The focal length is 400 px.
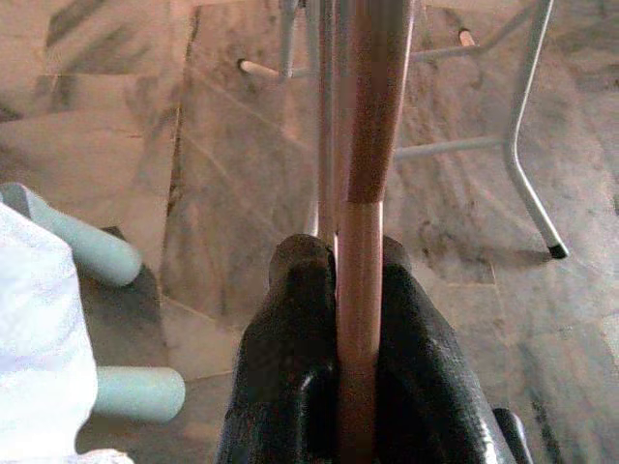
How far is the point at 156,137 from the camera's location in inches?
33.57

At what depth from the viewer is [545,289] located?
713 mm

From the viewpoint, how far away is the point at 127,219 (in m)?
0.777

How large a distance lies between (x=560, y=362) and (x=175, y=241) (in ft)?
2.365

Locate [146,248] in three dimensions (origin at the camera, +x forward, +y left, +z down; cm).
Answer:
(74.8, 32.0, 3.2)

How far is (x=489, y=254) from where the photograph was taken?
2.422 feet

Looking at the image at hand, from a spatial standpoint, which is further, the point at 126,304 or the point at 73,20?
the point at 73,20

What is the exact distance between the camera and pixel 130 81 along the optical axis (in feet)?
3.014

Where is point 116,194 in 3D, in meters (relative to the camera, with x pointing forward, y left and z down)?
(0.800, 0.404, -0.077)

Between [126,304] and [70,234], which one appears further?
[126,304]

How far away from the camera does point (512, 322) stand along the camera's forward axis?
27.08 inches

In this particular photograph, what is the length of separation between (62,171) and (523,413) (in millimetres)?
994

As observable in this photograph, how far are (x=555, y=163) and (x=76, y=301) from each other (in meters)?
0.892

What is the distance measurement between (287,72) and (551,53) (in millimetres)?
655

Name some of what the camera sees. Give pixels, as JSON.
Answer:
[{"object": "copper-coloured hanger", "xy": [368, 145]}]

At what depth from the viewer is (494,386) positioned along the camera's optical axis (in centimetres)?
64.6

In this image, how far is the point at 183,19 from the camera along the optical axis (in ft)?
3.285
